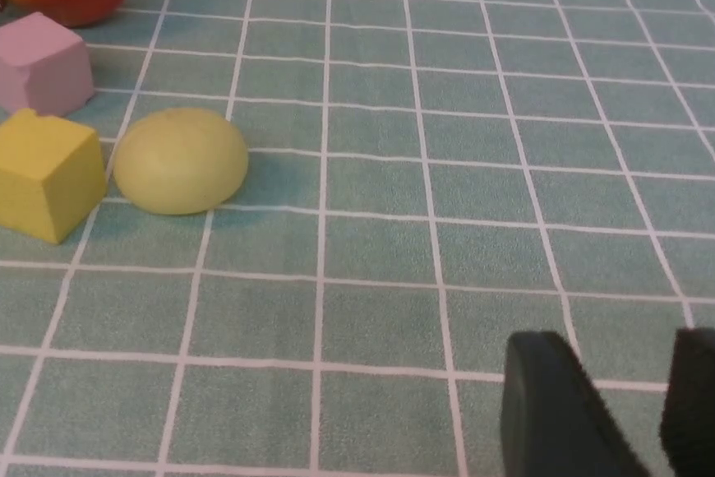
In which direction, rightward or leftward from the camera, would a sideways sweep of the yellow-green bun bring it into contact with the yellow cube near (37, 165)?
Answer: leftward
Is the yellow-green bun closest to the left or right edge of the photo?
Answer: left
